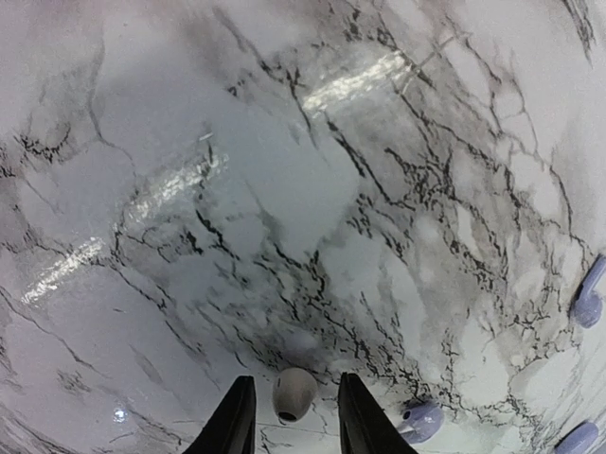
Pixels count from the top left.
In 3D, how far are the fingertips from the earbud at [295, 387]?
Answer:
0.003m.
